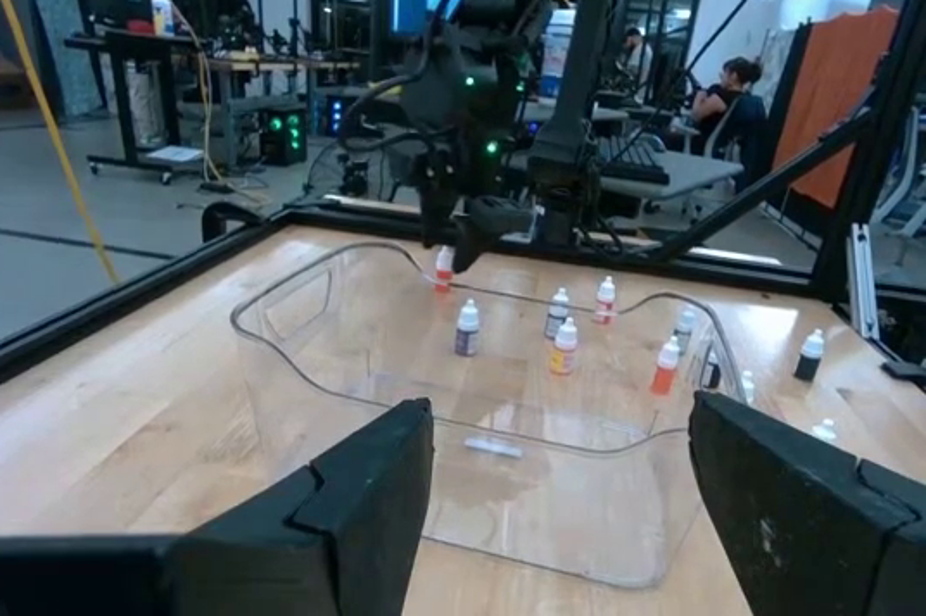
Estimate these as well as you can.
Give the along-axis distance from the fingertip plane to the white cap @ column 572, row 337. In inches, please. 14.2
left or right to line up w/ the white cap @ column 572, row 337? right
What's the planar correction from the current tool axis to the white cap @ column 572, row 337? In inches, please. right 1.9 and down 5.3
